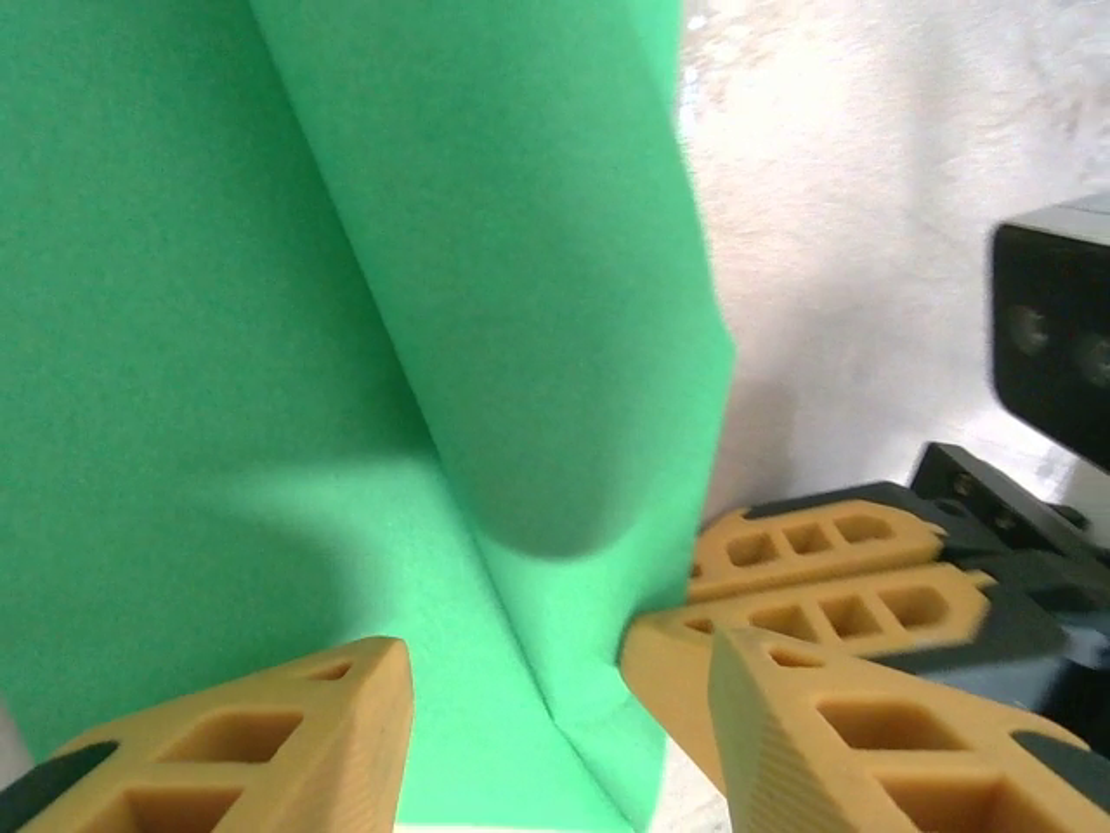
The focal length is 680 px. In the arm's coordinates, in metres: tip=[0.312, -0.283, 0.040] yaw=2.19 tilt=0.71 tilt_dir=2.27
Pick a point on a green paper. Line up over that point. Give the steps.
Green paper: pixel (233, 504)
Where the gripper would land: (458, 578)
Offset right in the picture ≈ -0.031 m
Offset up in the picture ≈ 0.026 m
Picture right, in the arm's axes = (cos(yaw), sin(yaw)) = (cos(2.19), sin(2.19)) = (-0.580, 0.814)
Picture up, in the arm's axes = (-sin(yaw), cos(yaw)) = (-0.814, -0.580)
Move = offset right × picture right + offset up × picture up = -0.031 × (-0.580, 0.814) + 0.026 × (-0.814, -0.580) = (-0.003, -0.040) m
Goal = tip + move = (0.312, -0.283) + (-0.003, -0.040) = (0.309, -0.323) m
Distance to move = √((-0.003)² + (-0.040)²) = 0.040 m
Lined up before the move (within 0.02 m)? 0.040 ≥ 0.02, so no
